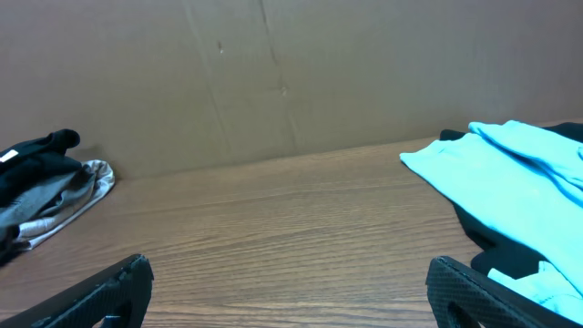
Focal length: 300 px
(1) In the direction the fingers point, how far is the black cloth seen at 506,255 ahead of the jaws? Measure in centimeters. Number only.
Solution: 14.5
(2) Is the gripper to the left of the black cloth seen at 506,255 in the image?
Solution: Yes.
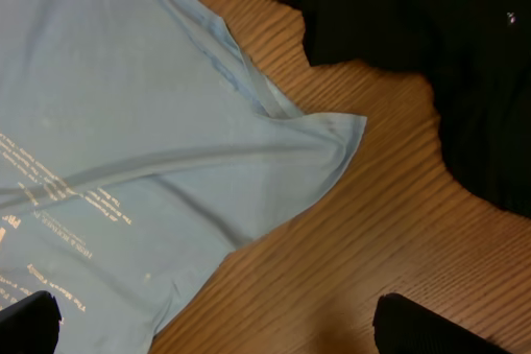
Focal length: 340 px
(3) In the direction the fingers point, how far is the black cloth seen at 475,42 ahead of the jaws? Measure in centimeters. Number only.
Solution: 21.3
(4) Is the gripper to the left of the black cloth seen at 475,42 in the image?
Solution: Yes.
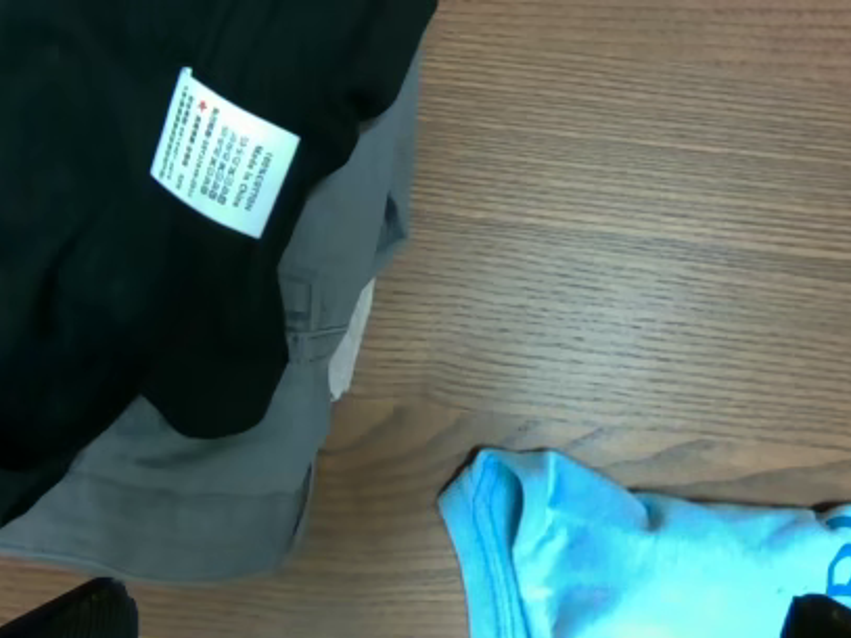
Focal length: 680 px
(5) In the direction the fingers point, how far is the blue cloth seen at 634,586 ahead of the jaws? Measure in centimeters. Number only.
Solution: 17.4
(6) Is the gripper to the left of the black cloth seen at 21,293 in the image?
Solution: No.
